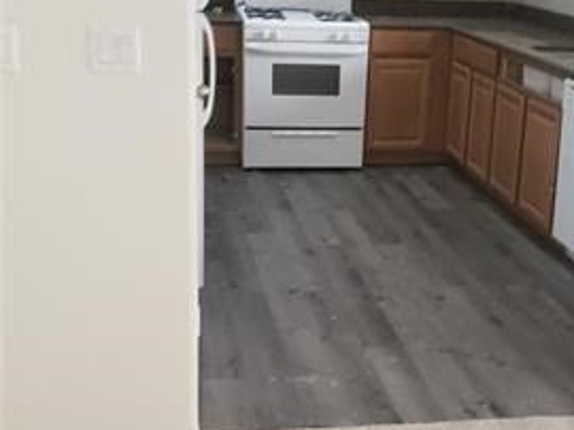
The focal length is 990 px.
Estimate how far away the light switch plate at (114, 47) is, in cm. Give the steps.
Opposite edges: (86, 50), (142, 50)
True size ≈ 13.7 cm
Size in pixels = 142 − 86 = 56 px
Distance = focal length × true size ÷ size in pixels = 990 × 13.7 ÷ 56 = 242.2 cm
